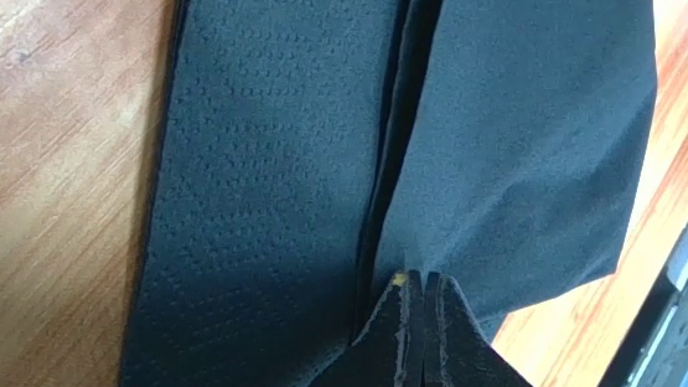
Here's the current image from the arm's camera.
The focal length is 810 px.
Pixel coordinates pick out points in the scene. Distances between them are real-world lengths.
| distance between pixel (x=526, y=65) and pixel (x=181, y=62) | 3 in. |
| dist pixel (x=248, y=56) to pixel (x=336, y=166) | 1 in. |
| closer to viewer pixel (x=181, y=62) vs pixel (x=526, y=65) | Pixel (x=181, y=62). |
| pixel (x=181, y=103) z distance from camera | 4 in. |
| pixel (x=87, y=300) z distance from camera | 4 in. |
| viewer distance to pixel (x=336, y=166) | 5 in. |
